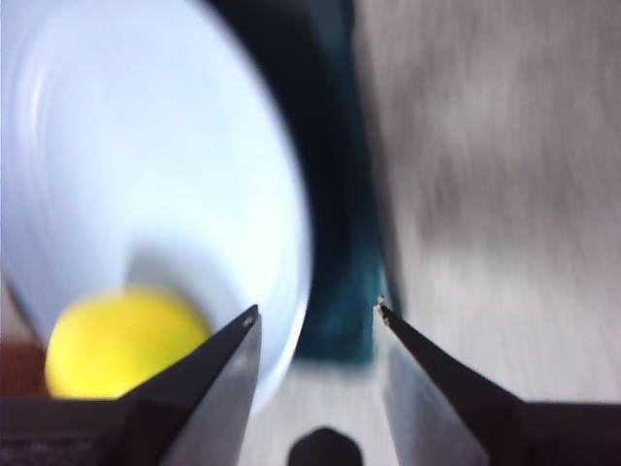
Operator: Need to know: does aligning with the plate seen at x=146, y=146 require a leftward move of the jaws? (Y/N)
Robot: Y
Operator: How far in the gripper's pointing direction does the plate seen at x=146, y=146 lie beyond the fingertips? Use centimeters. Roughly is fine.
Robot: Approximately 8 cm.
